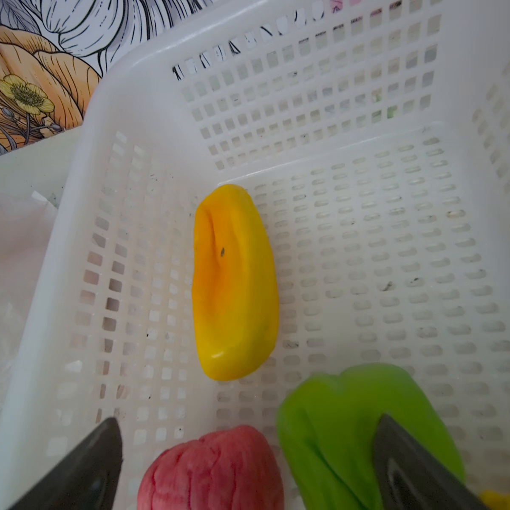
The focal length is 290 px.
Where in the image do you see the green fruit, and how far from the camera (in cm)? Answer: x=332, y=420, 11 cm
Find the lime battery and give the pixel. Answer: Not in frame.
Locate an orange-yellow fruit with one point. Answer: x=235, y=283
